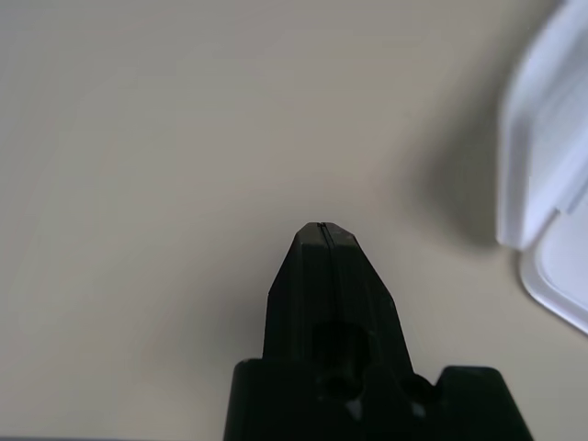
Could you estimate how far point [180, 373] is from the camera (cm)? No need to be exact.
Estimated at 15 centimetres.

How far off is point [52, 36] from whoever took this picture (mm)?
267 millimetres, roughly.

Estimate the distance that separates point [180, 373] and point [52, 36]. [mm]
Roughly 266 millimetres in a straight line.

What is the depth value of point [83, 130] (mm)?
That's 222 millimetres.

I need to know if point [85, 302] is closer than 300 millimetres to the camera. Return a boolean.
true

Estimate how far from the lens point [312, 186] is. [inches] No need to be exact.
I'd estimate 7 inches.

